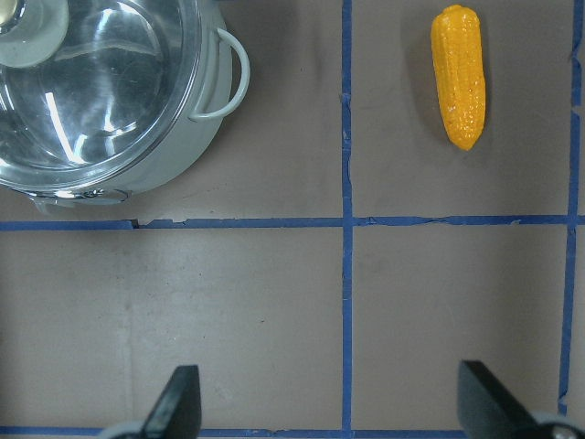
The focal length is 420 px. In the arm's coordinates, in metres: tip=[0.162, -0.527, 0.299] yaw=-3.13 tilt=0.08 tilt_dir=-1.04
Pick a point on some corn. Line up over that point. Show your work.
Corn: at (455, 37)
Spot straight below the gripper: (318, 267)
Error right in the image ≈ 0.135 m
Error up in the image ≈ 0.224 m
Image right, in the arm's axes = (cos(yaw), sin(yaw)) = (cos(-3.13), sin(-3.13)) = (-1.000, -0.012)
Image up, in the arm's axes = (-sin(yaw), cos(yaw)) = (0.012, -1.000)
Move = error right × image right + error up × image up = 0.135 × (-1.000, -0.012) + 0.224 × (0.012, -1.000) = (-0.132, -0.226) m
Goal = tip + move = (0.162, -0.527) + (-0.132, -0.226) = (0.030, -0.753) m
Length of the move = √((-0.132)² + (-0.226)²) = 0.262 m
Lined up to begin with (within 0.02 m)? 0.262 ≥ 0.02, so no
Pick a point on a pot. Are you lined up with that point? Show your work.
Pot: at (116, 86)
Spot straight below the gripper: (318, 267)
Error right in the image ≈ -0.186 m
Error up in the image ≈ 0.181 m
Image right, in the arm's axes = (cos(yaw), sin(yaw)) = (cos(-3.13), sin(-3.13)) = (-1.000, -0.012)
Image up, in the arm's axes = (-sin(yaw), cos(yaw)) = (0.012, -1.000)
Move = error right × image right + error up × image up = -0.186 × (-1.000, -0.012) + 0.181 × (0.012, -1.000) = (0.188, -0.179) m
Goal = tip + move = (0.162, -0.527) + (0.188, -0.179) = (0.350, -0.706) m
Length of the move = √(0.188² + (-0.179)²) = 0.260 m
Lined up (within 0.02 m)? 0.260 ≥ 0.02, so no
